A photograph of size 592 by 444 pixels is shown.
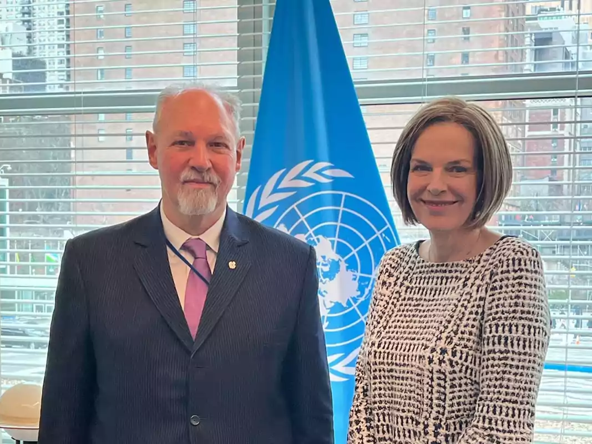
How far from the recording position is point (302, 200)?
2.34 m

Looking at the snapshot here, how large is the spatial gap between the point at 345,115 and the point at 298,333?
0.95 meters

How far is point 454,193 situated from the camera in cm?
152

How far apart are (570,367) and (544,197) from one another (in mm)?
646

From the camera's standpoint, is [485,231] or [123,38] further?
[123,38]

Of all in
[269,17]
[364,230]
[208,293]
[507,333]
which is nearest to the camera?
[507,333]

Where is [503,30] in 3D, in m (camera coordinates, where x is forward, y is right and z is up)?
(2.58, 0.81, 0.75)

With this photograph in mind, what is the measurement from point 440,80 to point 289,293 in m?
1.34

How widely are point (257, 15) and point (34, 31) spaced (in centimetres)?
106

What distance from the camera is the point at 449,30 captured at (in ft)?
8.61

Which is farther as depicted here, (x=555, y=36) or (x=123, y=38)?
(x=123, y=38)

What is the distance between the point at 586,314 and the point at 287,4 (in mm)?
1592

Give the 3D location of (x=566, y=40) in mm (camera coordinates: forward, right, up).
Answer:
(2516, 1029, 691)

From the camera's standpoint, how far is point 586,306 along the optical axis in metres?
2.48

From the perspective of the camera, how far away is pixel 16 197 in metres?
3.15

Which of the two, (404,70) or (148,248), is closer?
(148,248)

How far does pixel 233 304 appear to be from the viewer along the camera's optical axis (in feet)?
5.42

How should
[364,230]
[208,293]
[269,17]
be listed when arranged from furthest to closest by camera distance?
[269,17] > [364,230] > [208,293]

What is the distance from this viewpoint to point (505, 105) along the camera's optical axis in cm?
260

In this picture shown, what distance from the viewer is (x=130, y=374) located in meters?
1.59

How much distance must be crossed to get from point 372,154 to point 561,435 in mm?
1258

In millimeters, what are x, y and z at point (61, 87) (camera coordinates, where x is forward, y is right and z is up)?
(3101, -1084, 623)

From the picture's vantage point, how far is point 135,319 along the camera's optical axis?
1608mm
